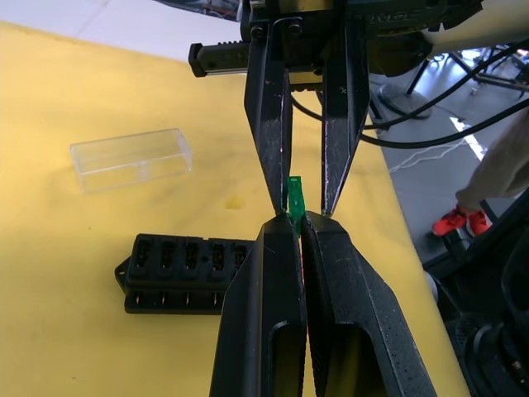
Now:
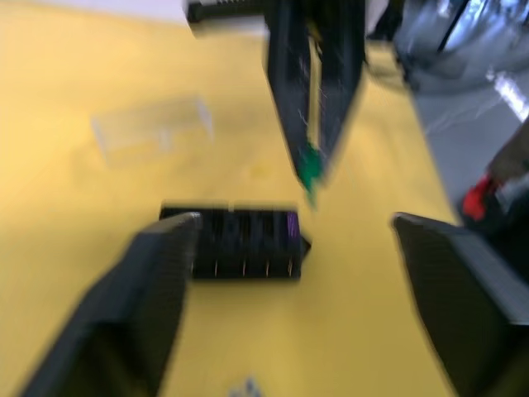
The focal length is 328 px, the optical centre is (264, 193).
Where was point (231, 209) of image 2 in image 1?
[205, 239]
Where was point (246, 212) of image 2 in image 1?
[221, 242]
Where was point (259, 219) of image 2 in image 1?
[232, 250]
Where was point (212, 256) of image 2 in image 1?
[185, 287]
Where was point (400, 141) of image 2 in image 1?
[369, 180]
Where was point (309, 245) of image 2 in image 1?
hidden
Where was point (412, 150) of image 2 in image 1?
[379, 189]
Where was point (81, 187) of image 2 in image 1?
[54, 212]
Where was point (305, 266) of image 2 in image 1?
hidden
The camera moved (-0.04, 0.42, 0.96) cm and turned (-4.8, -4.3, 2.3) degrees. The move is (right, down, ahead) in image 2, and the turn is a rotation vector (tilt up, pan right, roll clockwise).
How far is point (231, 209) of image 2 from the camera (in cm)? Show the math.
In image 1: (205, 239)
Lens distortion: small
With the camera's turn undone = (205, 239) rotated by (4.8, 4.3, -2.3) degrees = (232, 213)
Disparity in y = 213 - 209 = 4 px, too small to triangulate
Depth by eye ≈ 20.7 cm
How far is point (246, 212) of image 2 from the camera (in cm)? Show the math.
In image 1: (221, 242)
Lens distortion: small
With the camera's turn undone = (221, 242) rotated by (4.8, 4.3, -2.3) degrees = (248, 215)
Disparity in y = 215 - 212 = 3 px, too small to triangulate
Depth by eye ≈ 20.7 cm
